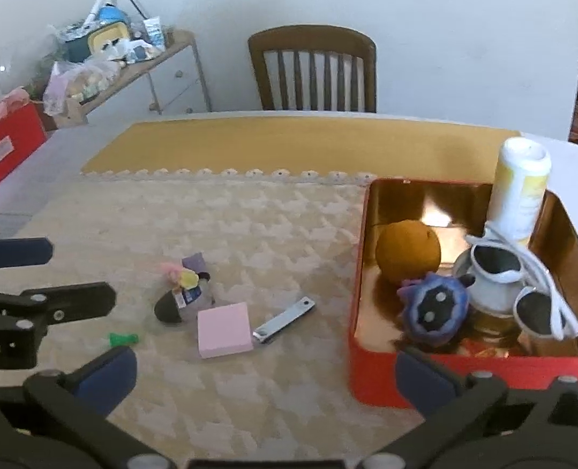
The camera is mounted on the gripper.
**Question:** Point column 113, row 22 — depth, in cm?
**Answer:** Somewhere near 103.4 cm.

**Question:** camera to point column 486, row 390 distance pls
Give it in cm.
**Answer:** Estimated at 7.8 cm.

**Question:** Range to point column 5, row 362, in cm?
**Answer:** That's 12.3 cm.

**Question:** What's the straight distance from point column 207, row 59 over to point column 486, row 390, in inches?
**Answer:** Best guess: 55.2 in.

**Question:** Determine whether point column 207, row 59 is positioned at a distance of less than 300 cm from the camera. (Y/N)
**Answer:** Y

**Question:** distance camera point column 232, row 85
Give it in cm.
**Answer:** Its depth is about 132.8 cm.

